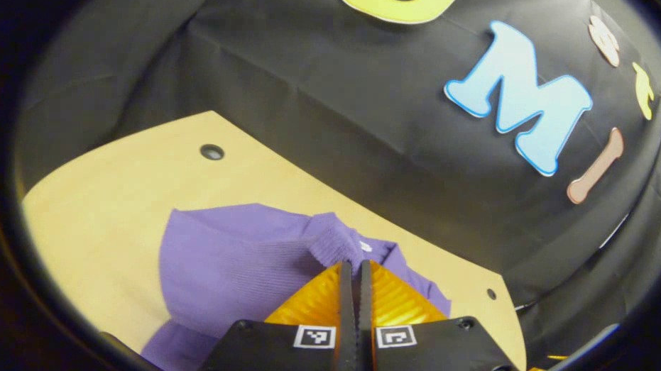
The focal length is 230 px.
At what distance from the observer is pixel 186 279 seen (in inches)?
8.37

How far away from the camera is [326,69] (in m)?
0.476

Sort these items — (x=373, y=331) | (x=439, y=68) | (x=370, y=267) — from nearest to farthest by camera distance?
(x=373, y=331) → (x=370, y=267) → (x=439, y=68)

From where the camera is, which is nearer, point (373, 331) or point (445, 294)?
point (373, 331)

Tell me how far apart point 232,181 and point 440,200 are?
489 mm

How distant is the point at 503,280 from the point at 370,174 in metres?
0.662

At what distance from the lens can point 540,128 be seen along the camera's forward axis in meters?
0.365

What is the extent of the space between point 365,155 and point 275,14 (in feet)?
1.727

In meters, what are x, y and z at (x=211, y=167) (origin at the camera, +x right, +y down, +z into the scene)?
(-0.244, -0.037, 0.419)

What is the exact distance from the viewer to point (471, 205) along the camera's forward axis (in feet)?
1.665

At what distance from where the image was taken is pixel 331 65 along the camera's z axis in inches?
18.45

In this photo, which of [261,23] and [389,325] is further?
[261,23]

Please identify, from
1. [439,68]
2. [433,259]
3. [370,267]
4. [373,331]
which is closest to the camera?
[373,331]

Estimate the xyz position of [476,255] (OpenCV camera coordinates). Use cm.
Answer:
(44.3, 26.4, 57.3)

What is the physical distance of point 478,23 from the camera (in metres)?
0.325

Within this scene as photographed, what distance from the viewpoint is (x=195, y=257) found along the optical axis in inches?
9.62

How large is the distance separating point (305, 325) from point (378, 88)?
506mm

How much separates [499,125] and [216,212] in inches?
24.29

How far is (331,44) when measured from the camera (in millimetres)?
447

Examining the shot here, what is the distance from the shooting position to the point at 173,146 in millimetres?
391

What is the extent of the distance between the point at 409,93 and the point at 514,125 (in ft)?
0.916

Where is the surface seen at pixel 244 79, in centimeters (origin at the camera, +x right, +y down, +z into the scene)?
(-25.4, -33.4, 54.7)

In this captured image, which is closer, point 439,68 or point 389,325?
point 389,325
